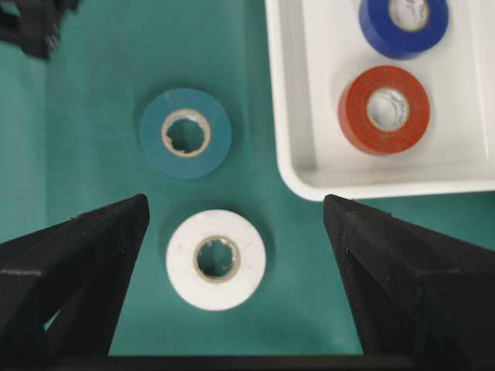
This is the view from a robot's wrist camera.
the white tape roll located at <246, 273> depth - 37.9 cm
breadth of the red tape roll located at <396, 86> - 7.5 cm
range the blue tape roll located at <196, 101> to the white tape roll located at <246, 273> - 13.7 cm
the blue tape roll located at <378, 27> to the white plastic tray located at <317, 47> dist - 5.2 cm
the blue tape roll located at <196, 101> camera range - 38.8 cm
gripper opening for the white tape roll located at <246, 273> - 7.4 cm
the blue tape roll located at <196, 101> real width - 6.9 cm
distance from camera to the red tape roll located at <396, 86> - 41.1 cm
